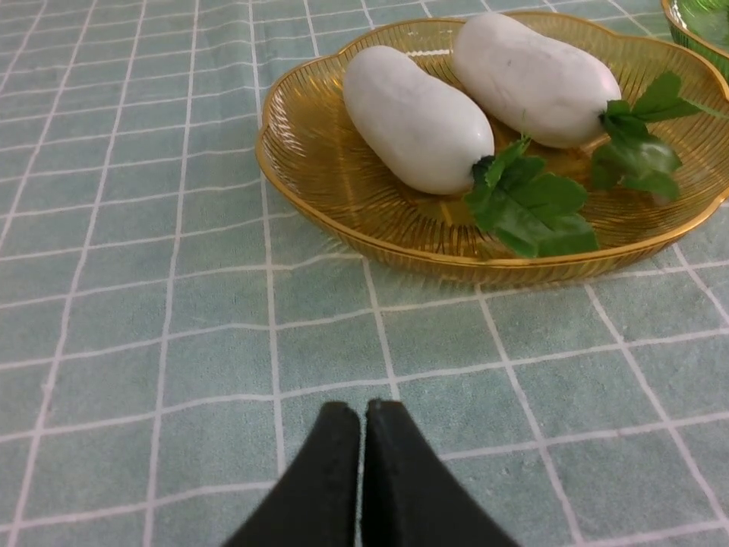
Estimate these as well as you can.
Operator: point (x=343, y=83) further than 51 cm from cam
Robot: no
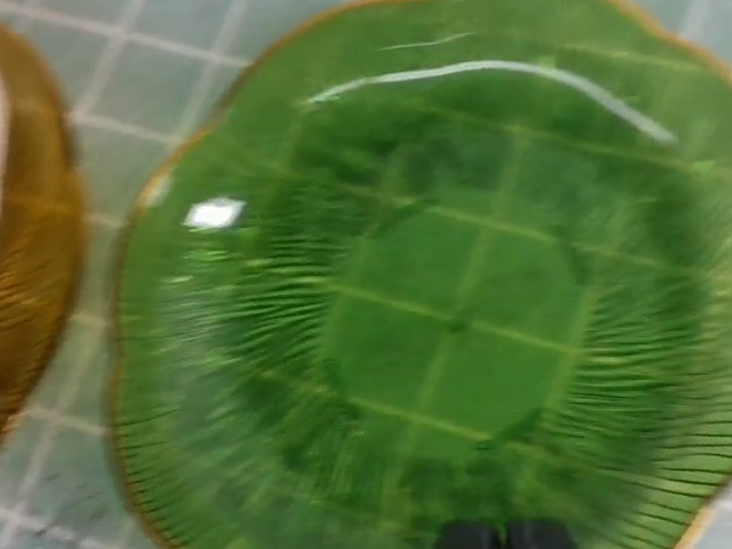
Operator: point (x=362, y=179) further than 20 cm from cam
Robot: yes
